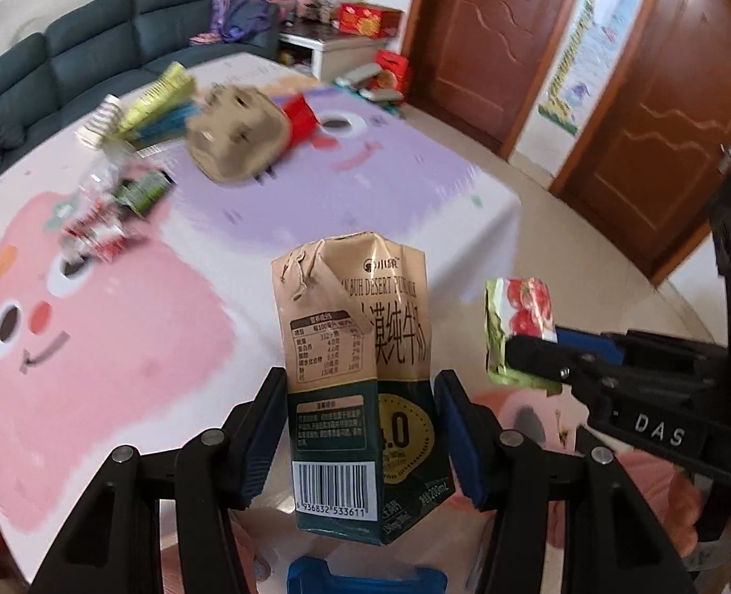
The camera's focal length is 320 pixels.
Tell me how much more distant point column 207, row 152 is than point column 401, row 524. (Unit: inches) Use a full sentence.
The depth of point column 207, row 152 exceeds that of point column 401, row 524 by 7.1 inches.
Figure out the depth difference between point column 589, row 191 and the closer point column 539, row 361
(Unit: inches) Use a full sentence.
The extra depth of point column 589, row 191 over point column 539, row 361 is 55.4 inches.
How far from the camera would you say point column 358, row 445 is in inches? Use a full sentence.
Point column 358, row 445 lies at roughly 3.7 inches from the camera.
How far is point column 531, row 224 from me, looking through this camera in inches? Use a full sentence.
Along the camera's viewing axis, point column 531, row 224 is 56.5 inches out.
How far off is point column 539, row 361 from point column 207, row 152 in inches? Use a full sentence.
Point column 207, row 152 and point column 539, row 361 sit about 12.7 inches from each other.
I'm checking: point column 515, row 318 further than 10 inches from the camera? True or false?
False
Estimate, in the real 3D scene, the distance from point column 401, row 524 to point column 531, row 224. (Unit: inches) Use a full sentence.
Point column 401, row 524 and point column 531, row 224 are 64.2 inches apart.
